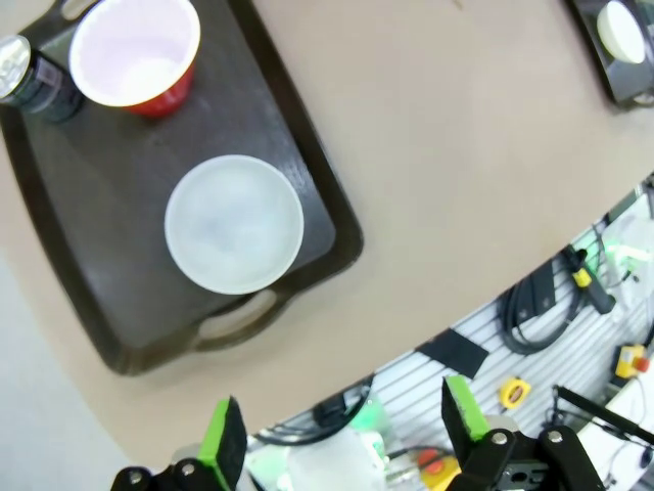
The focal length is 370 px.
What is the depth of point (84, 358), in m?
0.324
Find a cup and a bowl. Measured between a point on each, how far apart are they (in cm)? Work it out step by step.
Cup: pixel (136, 53), depth ≈ 21.2 cm
Bowl: pixel (233, 224), depth ≈ 31.8 cm
Offset across the image ≈ 12.6 cm
Depth offset = 31.8 − 21.2 = 10.6 cm
Distance = √(offset across the image² + depth offset²) = √(12.6² + 10.6²) = 16.5 cm
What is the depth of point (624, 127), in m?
0.432
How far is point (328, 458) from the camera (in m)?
0.495
